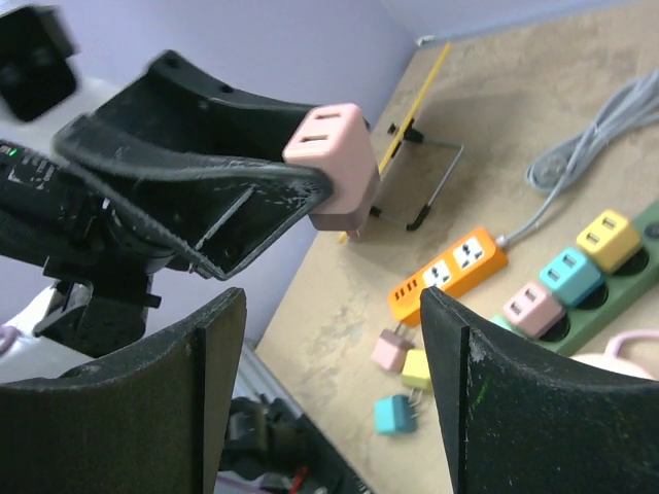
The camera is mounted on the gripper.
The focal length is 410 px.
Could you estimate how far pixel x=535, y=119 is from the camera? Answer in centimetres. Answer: 54.5 centimetres.
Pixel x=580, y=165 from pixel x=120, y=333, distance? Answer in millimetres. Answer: 490 millimetres.
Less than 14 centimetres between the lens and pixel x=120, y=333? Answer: No.
